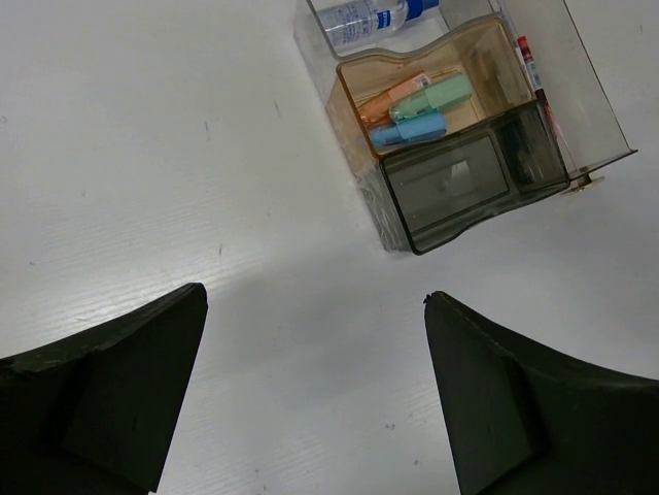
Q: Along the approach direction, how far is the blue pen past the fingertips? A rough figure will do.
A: 24 centimeters
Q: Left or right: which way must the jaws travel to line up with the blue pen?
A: right
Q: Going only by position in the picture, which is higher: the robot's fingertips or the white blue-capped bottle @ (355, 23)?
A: the white blue-capped bottle @ (355, 23)
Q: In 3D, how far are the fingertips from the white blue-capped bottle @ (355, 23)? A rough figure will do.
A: 30 centimeters
